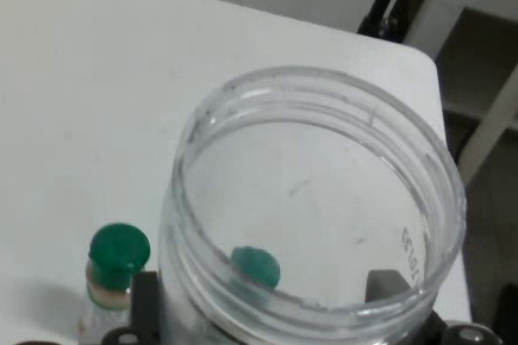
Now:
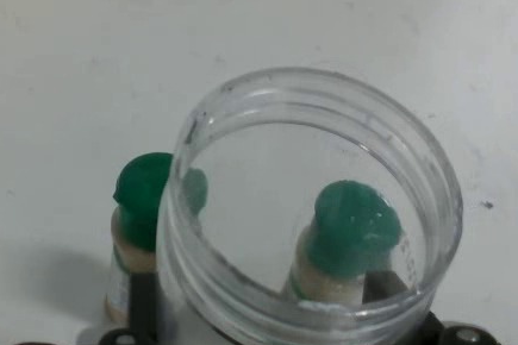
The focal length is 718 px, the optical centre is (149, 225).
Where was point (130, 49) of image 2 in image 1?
[96, 122]
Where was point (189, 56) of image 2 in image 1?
[142, 128]
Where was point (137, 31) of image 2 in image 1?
[101, 107]
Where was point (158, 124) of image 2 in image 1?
[119, 184]
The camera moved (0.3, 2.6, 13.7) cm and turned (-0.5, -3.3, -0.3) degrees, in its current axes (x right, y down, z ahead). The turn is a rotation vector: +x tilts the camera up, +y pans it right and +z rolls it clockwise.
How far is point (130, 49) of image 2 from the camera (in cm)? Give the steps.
In image 1: (96, 122)
Lens distortion: small
With the camera's turn undone = (96, 122) rotated by (0.5, 3.3, 0.3) degrees = (138, 116)
Parallax in y = 116 − 49 = 67 px
Pixels from centre = 116 − 225 = -109 px
Depth = (focal length × move down − pixels from centre × move ahead) ÷ parallax = (718 × 2.6 − (-109) × 13.7) ÷ 67 = (1866.8 − (-1493.3)) ÷ 67 = 3360.1 ÷ 67 = 50.2 cm
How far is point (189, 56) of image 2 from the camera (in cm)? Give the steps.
In image 1: (142, 128)
Lens distortion: small
With the camera's turn undone = (142, 128) rotated by (0.5, 3.3, 0.3) degrees = (184, 122)
Parallax in y = 122 − 56 = 66 px
Pixels from centre = 122 − 225 = -103 px
Depth = (focal length × move down − pixels from centre × move ahead) ÷ parallax = (718 × 2.6 − (-103) × 13.7) ÷ 66 = (1866.8 − (-1411.1)) ÷ 66 = 3277.9 ÷ 66 = 49.7 cm
